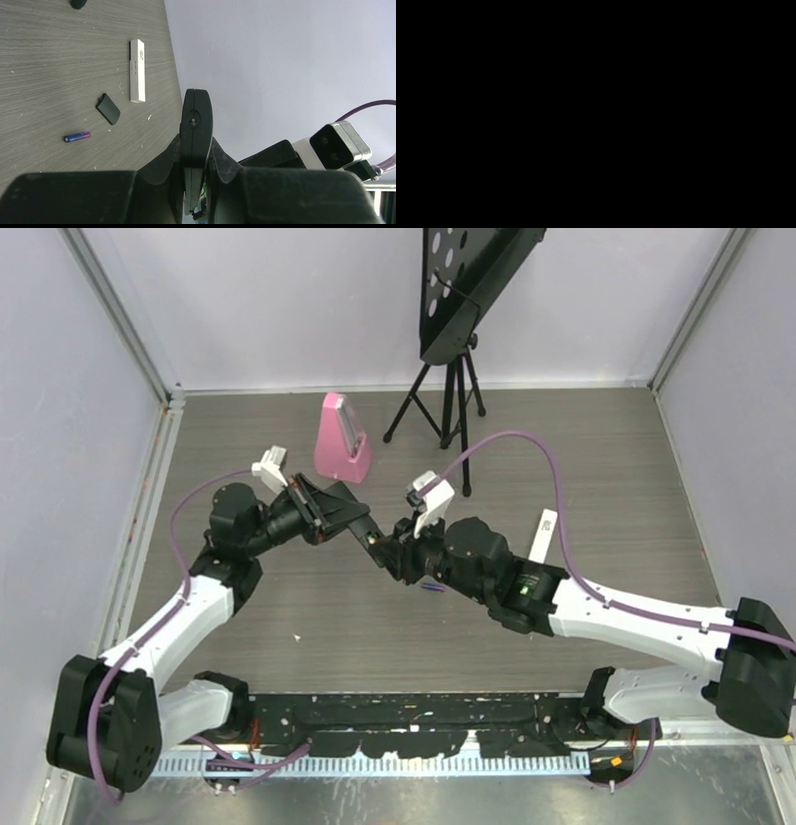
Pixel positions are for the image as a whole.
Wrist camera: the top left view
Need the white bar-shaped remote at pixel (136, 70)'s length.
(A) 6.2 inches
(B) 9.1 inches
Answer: A
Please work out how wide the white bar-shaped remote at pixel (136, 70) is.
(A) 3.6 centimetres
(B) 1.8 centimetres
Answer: A
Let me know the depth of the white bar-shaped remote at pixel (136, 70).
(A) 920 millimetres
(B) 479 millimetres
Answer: B
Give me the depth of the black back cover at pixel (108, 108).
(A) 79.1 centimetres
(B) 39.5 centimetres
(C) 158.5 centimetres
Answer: B
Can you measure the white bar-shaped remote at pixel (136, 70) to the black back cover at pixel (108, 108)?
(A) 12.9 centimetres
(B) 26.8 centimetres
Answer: A
